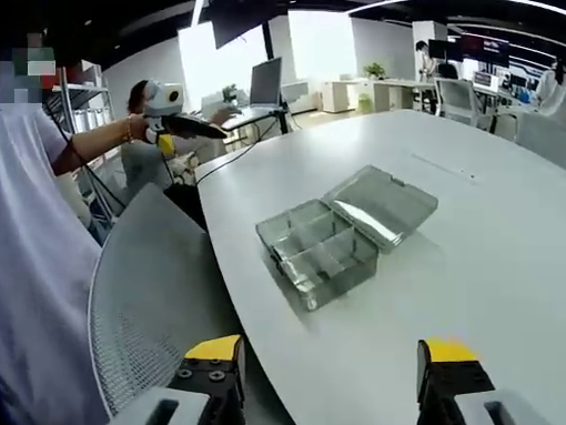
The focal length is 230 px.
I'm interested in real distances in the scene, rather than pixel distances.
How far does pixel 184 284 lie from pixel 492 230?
528 millimetres

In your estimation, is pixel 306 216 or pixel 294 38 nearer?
pixel 306 216

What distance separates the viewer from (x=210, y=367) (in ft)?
0.248

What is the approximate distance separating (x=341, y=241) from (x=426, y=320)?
149 millimetres

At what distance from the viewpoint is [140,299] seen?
0.221 m

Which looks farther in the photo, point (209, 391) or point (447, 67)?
point (447, 67)

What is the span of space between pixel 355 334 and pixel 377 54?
6102 millimetres

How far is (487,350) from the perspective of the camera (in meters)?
0.150

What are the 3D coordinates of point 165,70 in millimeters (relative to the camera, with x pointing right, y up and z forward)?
(-2186, 2542, 3227)

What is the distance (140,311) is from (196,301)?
113 mm

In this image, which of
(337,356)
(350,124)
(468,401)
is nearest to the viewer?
(468,401)

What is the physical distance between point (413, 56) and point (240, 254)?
22.233ft

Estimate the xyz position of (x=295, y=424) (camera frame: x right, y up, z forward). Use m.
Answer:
(0.002, -0.205, 0.159)

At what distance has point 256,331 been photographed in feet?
0.863

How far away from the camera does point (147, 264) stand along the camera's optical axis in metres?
0.282

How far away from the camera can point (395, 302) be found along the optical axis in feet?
0.818

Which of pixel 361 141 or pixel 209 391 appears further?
pixel 361 141

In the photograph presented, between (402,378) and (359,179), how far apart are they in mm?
325

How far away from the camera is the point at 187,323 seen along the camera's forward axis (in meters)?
0.250

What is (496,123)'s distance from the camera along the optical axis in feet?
5.212

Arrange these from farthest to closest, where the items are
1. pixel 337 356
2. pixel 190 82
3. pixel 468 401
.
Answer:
pixel 190 82 > pixel 337 356 > pixel 468 401

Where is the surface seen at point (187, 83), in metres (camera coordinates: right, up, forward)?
(-1.791, 2.300, 3.476)

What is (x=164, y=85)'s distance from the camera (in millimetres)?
362
